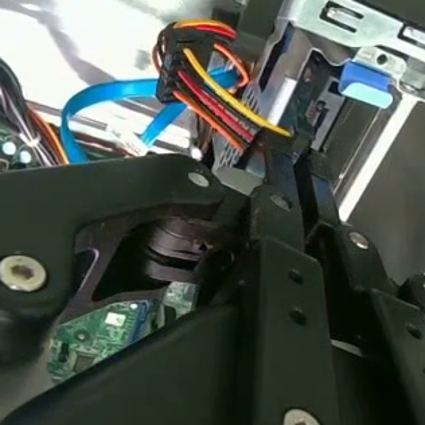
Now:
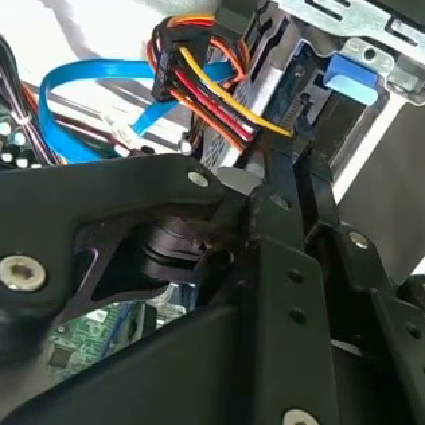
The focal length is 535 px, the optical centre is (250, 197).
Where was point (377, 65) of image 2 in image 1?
[389, 68]
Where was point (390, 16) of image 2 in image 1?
[402, 24]
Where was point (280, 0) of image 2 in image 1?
[296, 19]
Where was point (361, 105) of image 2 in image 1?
[374, 108]
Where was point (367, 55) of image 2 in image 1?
[380, 61]
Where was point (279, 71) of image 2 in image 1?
[292, 81]
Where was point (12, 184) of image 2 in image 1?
on the gripper
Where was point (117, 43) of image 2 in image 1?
[114, 53]
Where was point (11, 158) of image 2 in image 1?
hidden
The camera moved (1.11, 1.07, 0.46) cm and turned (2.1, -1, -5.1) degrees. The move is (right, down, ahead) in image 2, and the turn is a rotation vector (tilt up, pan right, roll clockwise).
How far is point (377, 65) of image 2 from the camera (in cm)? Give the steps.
In image 1: (389, 68)
Lens distortion: small
Corrected for the turn = (389, 68) rotated by (-2.1, 1, 5.1) degrees = (408, 101)
Parallax in y = 101 - 65 = 36 px
Pixels from centre = 101 - 197 = -96 px
Depth = (focal length × move down - pixels from centre × move ahead) / parallax = (535 × 1.07 - (-96) × 0.46) / 36 = (572.45 - (-44.16)) / 36 = 616.61 / 36 = 17.1 cm
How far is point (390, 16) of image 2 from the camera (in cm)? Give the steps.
In image 1: (402, 24)
Lens distortion: small
Corrected for the turn = (402, 24) rotated by (-2.1, 1, 5.1) degrees = (424, 59)
Parallax in y = 59 - 16 = 43 px
Pixels from centre = 59 - 197 = -138 px
Depth = (focal length × move down - pixels from centre × move ahead) / parallax = (535 × 1.07 - (-138) × 0.46) / 43 = (572.45 - (-63.48)) / 43 = 635.93 / 43 = 14.8 cm
